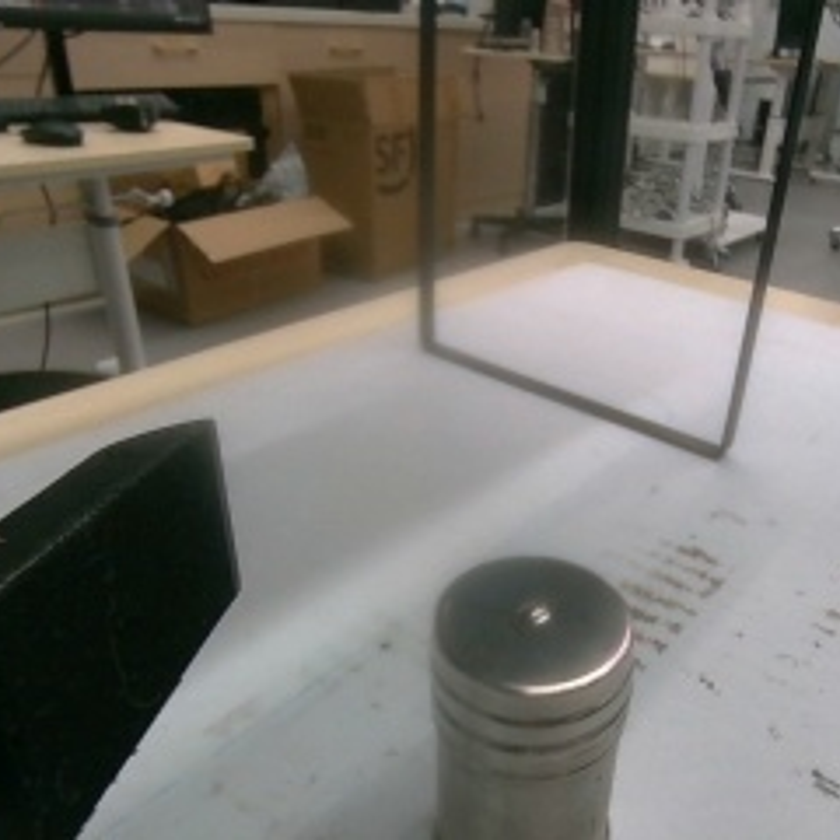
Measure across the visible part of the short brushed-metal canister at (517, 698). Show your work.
Real span ≈ 3.7 cm
Edges: (435, 698), (628, 698)
Span in pixels = 628 − 435 = 193 px
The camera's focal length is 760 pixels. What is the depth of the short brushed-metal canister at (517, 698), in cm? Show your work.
Depth = focal length × real span / span in pixels = 760 × 3.7 / 193 = 14.6 cm
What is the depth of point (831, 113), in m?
4.963
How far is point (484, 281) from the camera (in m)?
0.595
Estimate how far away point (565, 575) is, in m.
0.162
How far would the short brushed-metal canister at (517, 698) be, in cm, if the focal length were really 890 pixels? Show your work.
Depth = focal length × real span / span in pixels = 890 × 3.7 / 193 = 17.1 cm
